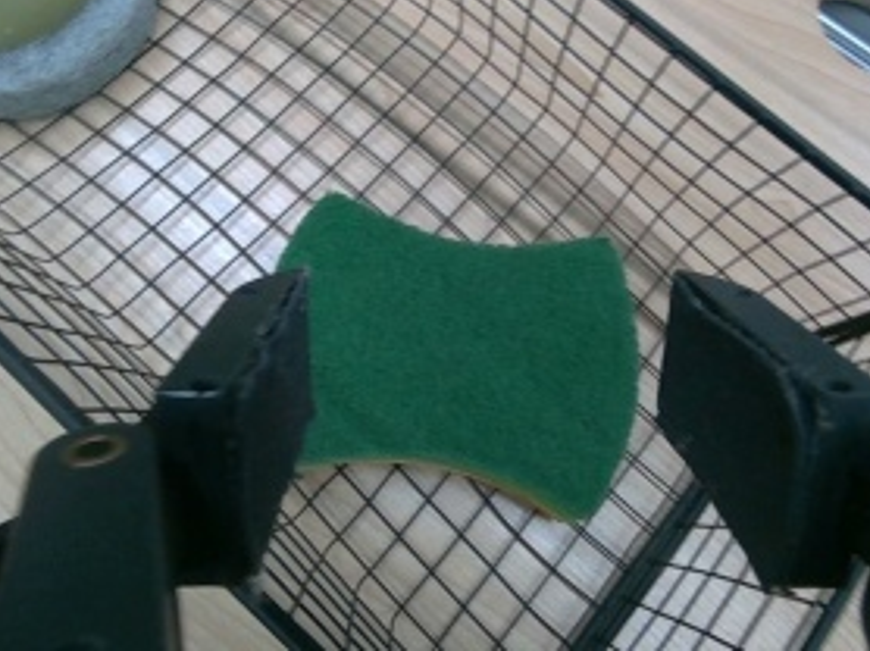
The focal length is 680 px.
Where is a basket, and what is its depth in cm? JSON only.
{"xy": [395, 64], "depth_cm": 23.4}
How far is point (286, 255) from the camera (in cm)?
18.4
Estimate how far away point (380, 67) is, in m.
0.23
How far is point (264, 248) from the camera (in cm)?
21.0
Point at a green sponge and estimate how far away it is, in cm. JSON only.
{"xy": [474, 345], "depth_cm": 18.0}
